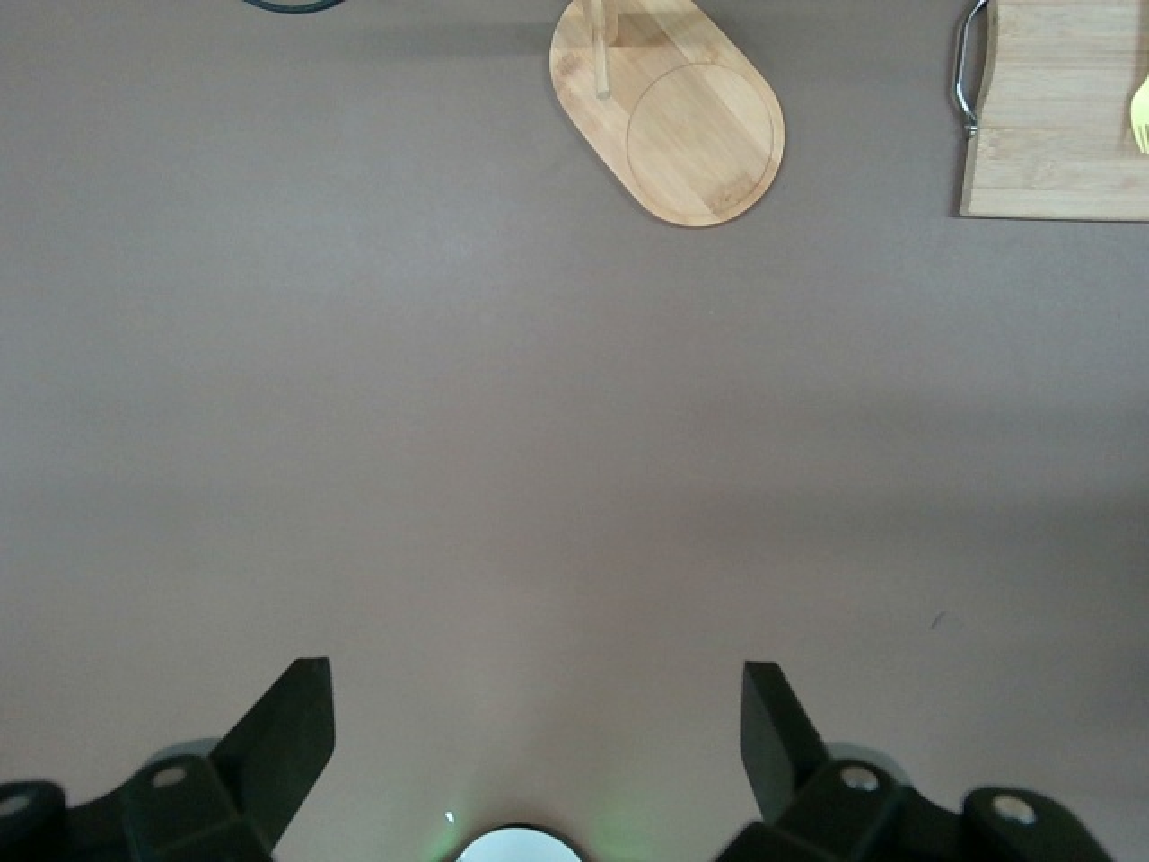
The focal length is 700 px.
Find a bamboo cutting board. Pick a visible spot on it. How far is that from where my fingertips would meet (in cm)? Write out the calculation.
Where the fingertips would meet: at (536, 702), depth ≈ 16.4 cm
Bamboo cutting board: at (688, 130), depth ≈ 57.2 cm
Ahead = object depth - fingertip depth = 57.2 - 16.4 = 40.8 cm
Right of the fingertips ≈ 10.0 cm
Down from the fingertips ≈ -31.7 cm
Straight-line distance = sqrt(ahead^2 + right^2 + down^2) = sqrt(40.8^2 + 10.0^2 + (-31.7)^2) = 52.6 cm
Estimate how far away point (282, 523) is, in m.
0.668
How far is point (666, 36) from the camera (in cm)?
56.0
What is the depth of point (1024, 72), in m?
0.540
